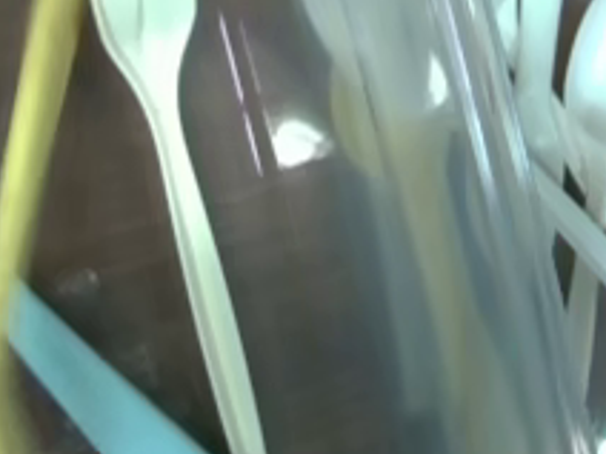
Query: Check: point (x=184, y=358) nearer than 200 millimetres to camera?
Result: no
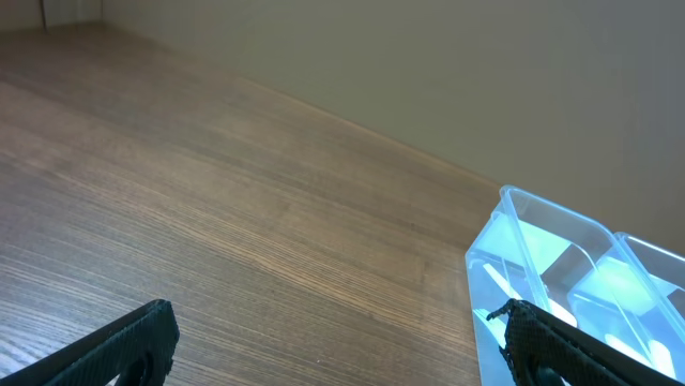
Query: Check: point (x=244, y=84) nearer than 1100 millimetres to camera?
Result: yes
